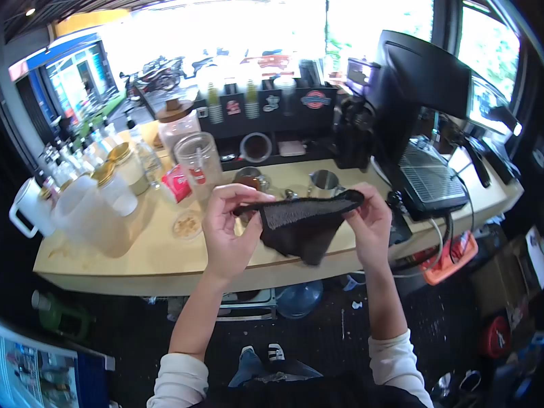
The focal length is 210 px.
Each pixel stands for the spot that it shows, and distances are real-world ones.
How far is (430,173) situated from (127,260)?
0.925 meters

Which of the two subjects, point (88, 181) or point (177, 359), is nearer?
point (177, 359)

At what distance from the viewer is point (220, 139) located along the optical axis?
62.3cm

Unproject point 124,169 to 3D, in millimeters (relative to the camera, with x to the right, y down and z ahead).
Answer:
(-447, -111, 516)

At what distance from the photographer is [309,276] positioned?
598 millimetres

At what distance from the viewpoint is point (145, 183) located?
1.972 ft

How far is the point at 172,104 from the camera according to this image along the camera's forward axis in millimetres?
526

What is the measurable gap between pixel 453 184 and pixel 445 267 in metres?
0.753

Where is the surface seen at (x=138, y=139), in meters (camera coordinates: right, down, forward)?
(-0.377, -0.189, 0.485)

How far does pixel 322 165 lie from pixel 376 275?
1.573 feet

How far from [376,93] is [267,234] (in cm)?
49.4

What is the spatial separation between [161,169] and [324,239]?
55.0 cm

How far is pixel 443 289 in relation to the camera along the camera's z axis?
1.161 meters

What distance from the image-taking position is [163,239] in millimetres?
501

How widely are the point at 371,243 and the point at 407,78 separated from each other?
42.5 cm

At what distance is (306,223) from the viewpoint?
331 mm

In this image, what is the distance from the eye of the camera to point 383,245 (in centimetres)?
24.5

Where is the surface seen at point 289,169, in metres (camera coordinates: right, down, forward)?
(0.057, -0.111, 0.671)

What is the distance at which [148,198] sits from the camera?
1.938ft
